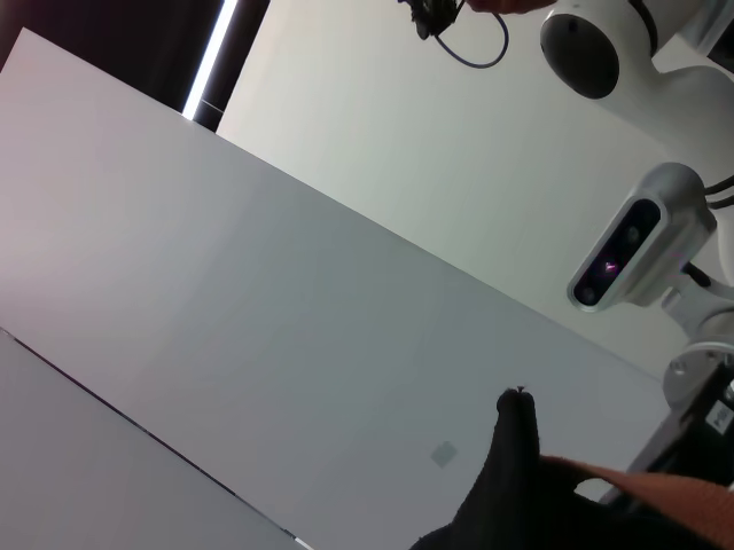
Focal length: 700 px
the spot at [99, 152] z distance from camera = 1.0 m
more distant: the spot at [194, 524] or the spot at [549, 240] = the spot at [549, 240]
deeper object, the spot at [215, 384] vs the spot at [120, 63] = the spot at [120, 63]
